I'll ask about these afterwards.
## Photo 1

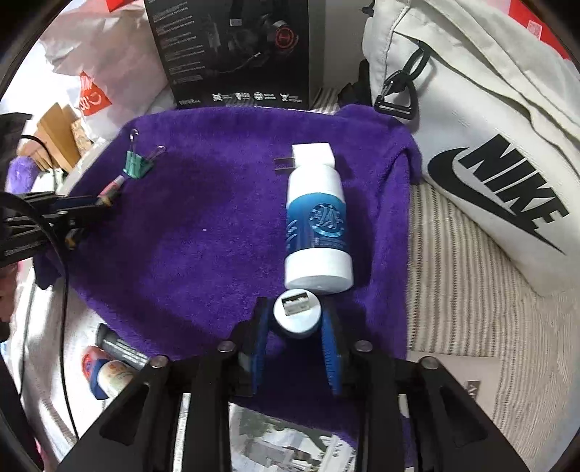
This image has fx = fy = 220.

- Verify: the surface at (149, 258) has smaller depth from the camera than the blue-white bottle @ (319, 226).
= no
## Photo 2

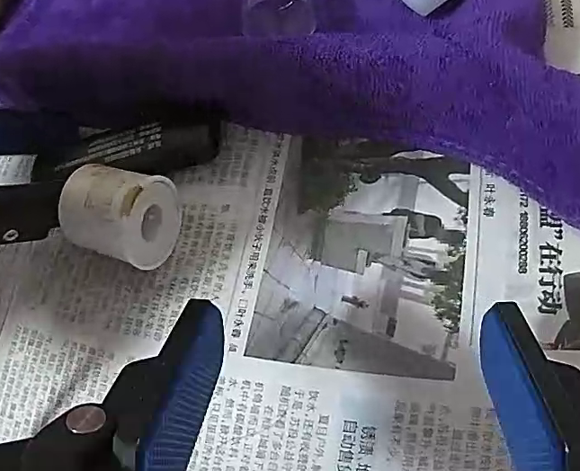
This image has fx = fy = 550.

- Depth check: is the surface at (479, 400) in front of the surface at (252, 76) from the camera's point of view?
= yes
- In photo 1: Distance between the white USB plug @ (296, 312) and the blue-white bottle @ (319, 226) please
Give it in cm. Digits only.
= 4.5
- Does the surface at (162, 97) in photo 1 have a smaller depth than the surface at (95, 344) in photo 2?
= no
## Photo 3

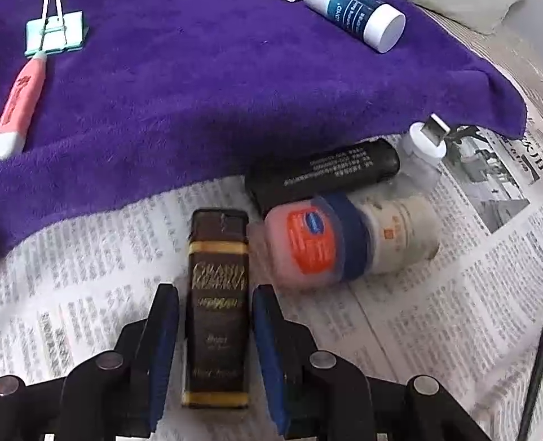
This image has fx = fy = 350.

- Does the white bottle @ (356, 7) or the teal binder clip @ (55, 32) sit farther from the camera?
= white bottle
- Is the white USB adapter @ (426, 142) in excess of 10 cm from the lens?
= yes
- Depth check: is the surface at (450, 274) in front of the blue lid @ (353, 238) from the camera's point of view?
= no
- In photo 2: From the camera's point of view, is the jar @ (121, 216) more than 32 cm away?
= no
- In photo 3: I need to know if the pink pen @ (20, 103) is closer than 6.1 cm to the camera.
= no
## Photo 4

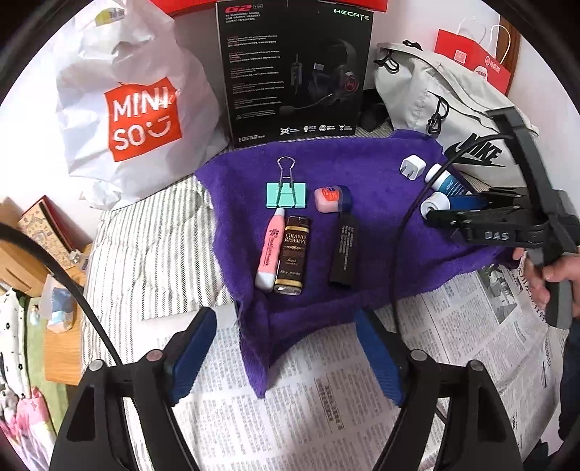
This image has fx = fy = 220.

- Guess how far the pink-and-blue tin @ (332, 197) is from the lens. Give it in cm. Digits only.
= 21.7
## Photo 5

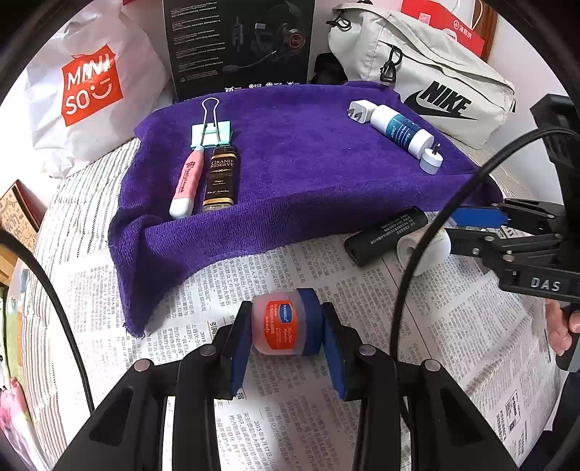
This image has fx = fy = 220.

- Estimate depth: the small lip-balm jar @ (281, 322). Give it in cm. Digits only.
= 10.4
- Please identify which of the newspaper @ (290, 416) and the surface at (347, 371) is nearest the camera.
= surface at (347, 371)
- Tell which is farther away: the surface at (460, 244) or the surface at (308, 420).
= surface at (460, 244)
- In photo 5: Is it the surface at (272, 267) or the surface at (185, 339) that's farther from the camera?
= surface at (272, 267)
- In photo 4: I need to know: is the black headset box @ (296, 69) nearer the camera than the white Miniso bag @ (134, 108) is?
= no
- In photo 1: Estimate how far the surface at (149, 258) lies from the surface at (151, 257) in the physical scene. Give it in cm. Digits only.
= 0.2
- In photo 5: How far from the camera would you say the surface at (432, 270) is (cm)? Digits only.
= 14.4
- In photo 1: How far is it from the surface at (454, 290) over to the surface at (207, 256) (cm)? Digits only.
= 18.1
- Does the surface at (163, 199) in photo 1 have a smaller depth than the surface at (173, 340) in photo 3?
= no
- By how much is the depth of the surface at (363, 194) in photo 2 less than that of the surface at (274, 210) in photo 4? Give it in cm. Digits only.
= 6.3
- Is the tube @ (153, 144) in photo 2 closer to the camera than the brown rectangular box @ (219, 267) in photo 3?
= no
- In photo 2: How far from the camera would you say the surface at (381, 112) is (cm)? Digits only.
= 15.8
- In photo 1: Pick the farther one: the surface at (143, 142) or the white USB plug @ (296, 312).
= surface at (143, 142)
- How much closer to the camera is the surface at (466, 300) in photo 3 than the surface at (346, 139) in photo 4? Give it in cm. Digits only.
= 11.7
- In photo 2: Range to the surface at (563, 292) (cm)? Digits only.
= 13.9
